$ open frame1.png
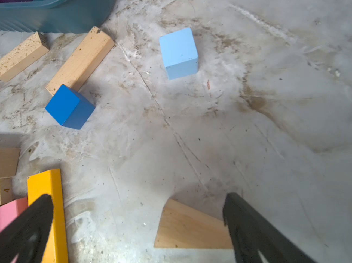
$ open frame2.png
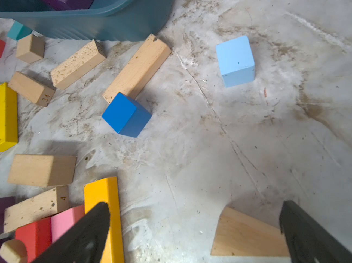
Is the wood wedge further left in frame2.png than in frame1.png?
No
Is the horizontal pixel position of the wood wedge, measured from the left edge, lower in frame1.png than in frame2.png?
Yes
